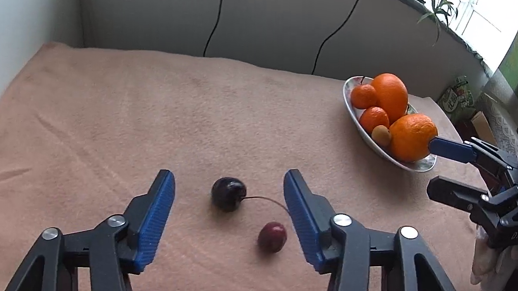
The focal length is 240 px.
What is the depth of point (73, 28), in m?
0.363
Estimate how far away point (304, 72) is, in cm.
52.4
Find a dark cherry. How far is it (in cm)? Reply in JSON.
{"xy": [228, 192], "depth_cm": 17.3}
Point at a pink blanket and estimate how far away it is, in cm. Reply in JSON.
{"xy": [78, 137], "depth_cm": 18.9}
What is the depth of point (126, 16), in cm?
39.9
